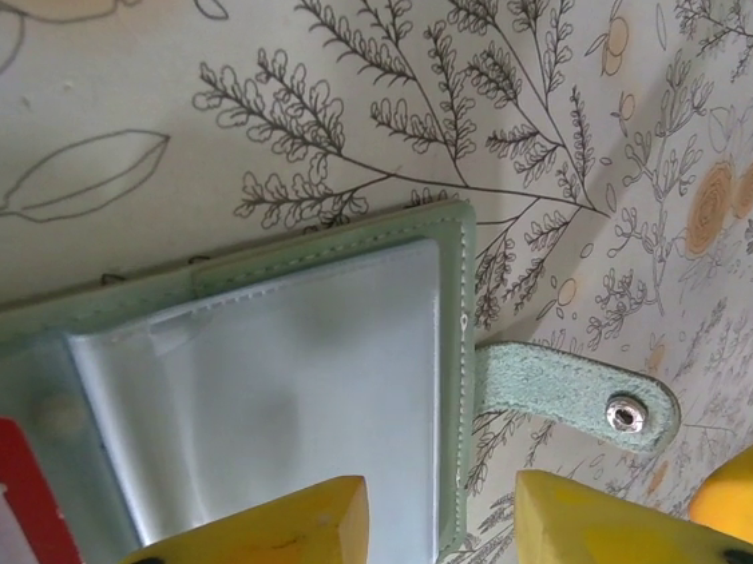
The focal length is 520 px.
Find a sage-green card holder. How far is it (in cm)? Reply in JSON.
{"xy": [179, 397], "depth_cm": 7.9}
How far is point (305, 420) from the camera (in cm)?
9.7
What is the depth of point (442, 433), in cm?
13.0
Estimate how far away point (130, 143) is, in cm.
6.9
